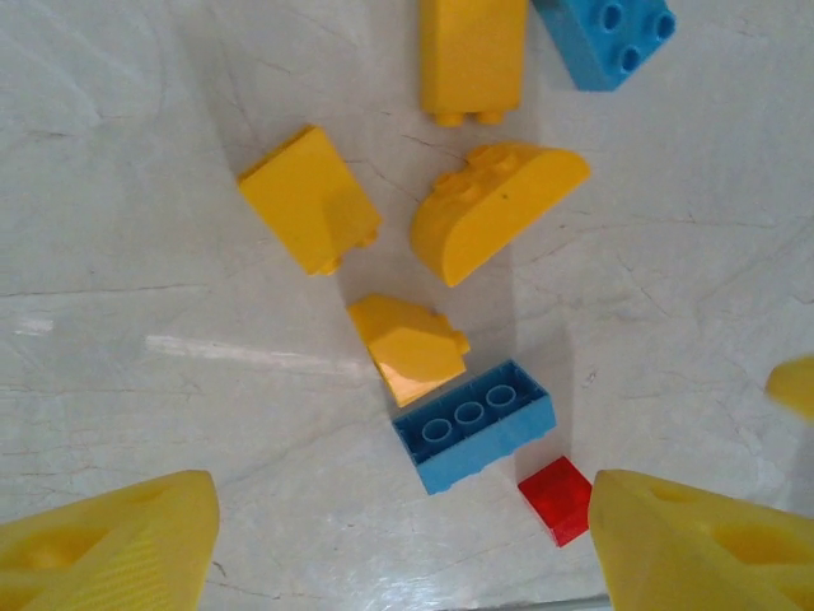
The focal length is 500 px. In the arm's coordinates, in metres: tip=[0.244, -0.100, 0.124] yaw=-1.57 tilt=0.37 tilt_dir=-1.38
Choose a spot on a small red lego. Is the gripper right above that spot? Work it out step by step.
Small red lego: at (557, 490)
Where the gripper would land: (296, 299)
Offset right in the picture ≈ 0.123 m
Offset up in the picture ≈ -0.120 m
Picture right, in the arm's axes = (cos(yaw), sin(yaw)) = (cos(-1.57), sin(-1.57)) = (0.001, -1.000)
Picture up, in the arm's axes = (-sin(yaw), cos(yaw)) = (1.000, 0.001)
Move = offset right × picture right + offset up × picture up = 0.123 × (0.001, -1.000) + (-0.120) × (1.000, 0.001) = (-0.120, -0.123) m
Target = tip + move = (0.244, -0.100) + (-0.120, -0.123) = (0.124, -0.223) m
Distance to move = √((-0.120)² + (-0.123)²) = 0.172 m
Lined up (within 0.02 m)? 0.172 ≥ 0.02, so no
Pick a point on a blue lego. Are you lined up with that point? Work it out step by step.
Blue lego: at (490, 416)
Where the gripper would land: (296, 299)
Offset right in the picture ≈ 0.077 m
Offset up in the picture ≈ -0.060 m
Picture right, in the arm's axes = (cos(yaw), sin(yaw)) = (cos(-1.57), sin(-1.57)) = (0.001, -1.000)
Picture up, in the arm's axes = (-sin(yaw), cos(yaw)) = (1.000, 0.001)
Move = offset right × picture right + offset up × picture up = 0.077 × (0.001, -1.000) + (-0.060) × (1.000, 0.001) = (-0.060, -0.077) m
Target = tip + move = (0.244, -0.100) + (-0.060, -0.077) = (0.184, -0.177) m
Distance to move = √((-0.060)² + (-0.077)²) = 0.098 m
Lined up (within 0.02 m)? 0.098 ≥ 0.02, so no
